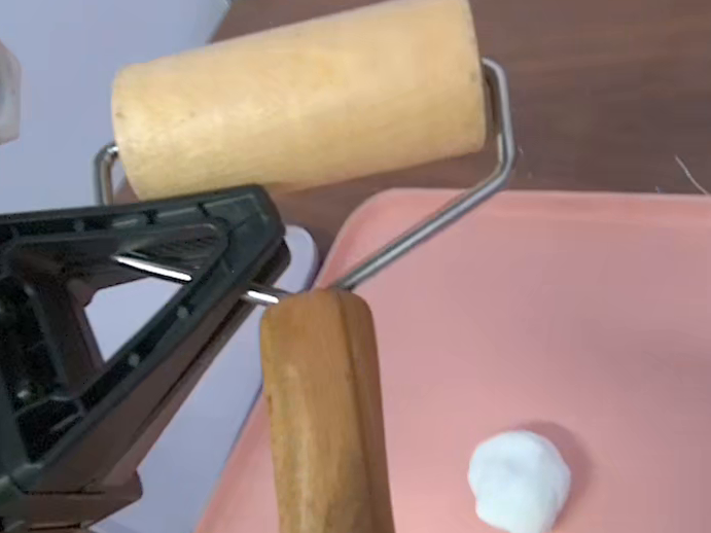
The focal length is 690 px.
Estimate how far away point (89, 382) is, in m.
0.166
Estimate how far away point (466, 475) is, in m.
0.344
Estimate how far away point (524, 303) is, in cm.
37.8
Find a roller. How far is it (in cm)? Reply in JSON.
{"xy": [343, 97], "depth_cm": 16.4}
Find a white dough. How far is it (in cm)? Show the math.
Pixel: (521, 478)
Edge pixels: (470, 461), (564, 500)
Span in pixels = √((564 − 470)² + (500 − 461)²) = 102 px
Physical span ≈ 4.5 cm
Distance = focal length × physical span ÷ span in pixels = 690 × 4.5 ÷ 102 = 30.4 cm
